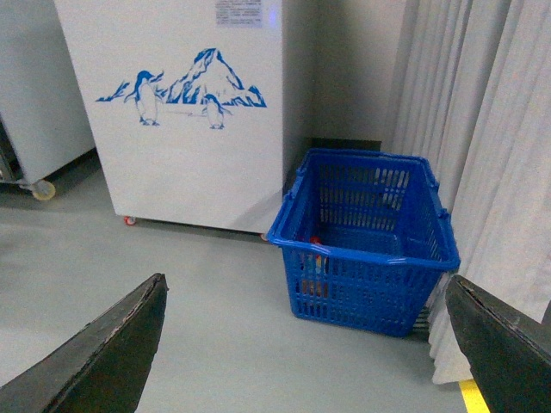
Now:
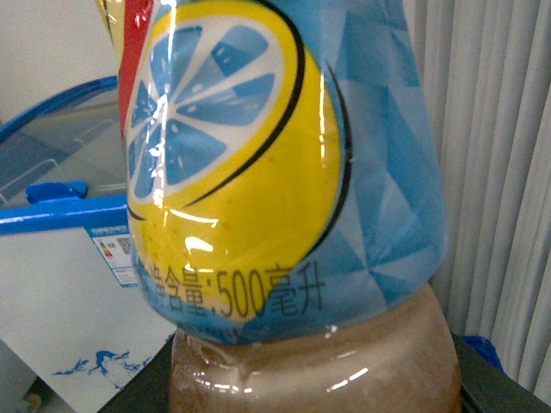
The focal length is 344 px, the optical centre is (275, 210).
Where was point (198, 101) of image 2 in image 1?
out of view
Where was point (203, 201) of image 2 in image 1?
out of view
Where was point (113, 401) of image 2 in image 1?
on the gripper
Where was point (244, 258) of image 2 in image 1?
out of view
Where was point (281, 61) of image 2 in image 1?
out of view
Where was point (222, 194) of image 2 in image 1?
out of view
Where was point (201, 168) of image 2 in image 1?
out of view
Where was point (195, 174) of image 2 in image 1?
out of view
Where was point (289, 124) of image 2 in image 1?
out of view
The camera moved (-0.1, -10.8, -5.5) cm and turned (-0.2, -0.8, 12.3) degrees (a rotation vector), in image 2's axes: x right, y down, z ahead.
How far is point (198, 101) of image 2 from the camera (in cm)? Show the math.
Same point in image 1: out of view, so can't triangulate
Estimated depth ≈ 6.6 cm
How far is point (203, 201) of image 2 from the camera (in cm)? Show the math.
Same point in image 1: out of view, so can't triangulate
Estimated depth ≈ 6.8 cm
